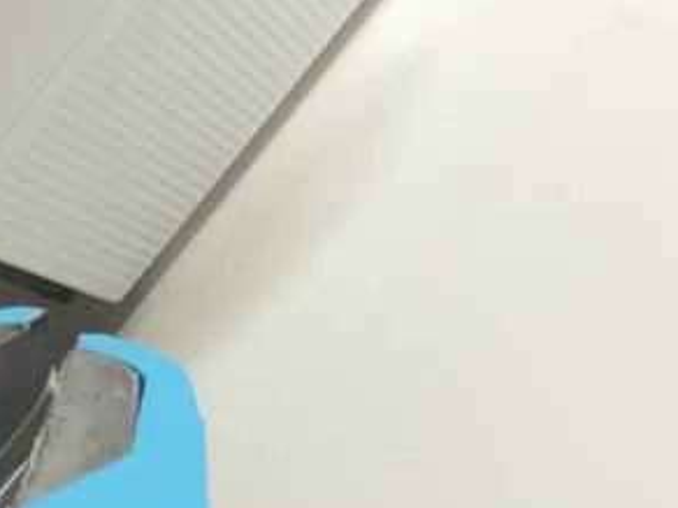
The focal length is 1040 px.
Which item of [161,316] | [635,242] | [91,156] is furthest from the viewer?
[161,316]

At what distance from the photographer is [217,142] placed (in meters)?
0.520

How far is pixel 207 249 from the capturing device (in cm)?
54.4

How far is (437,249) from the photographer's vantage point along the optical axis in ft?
1.514

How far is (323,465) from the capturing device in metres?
0.458

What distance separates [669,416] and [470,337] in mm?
91

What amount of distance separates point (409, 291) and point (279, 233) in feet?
0.288

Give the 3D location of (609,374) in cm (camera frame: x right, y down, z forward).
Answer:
(10.3, 4.6, 39.6)

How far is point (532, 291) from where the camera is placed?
42.7 centimetres

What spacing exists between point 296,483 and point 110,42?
8.12 inches

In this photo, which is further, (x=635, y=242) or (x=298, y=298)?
(x=298, y=298)

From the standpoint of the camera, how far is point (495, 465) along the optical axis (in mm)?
410

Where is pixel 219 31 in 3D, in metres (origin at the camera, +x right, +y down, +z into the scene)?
(-0.054, -0.100, 0.474)

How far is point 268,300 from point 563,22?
188 millimetres

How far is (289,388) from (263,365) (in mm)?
21

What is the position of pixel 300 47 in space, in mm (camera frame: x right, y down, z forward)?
(-19, -101, 515)

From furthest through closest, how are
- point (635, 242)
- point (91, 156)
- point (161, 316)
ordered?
point (161, 316) → point (91, 156) → point (635, 242)

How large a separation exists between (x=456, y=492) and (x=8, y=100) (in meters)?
0.238

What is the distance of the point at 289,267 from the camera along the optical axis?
0.508 metres

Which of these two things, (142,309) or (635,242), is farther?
(142,309)

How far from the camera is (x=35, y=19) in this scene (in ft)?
1.340

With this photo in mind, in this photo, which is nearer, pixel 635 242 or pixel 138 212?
pixel 635 242

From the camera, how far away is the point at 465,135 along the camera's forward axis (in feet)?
1.552
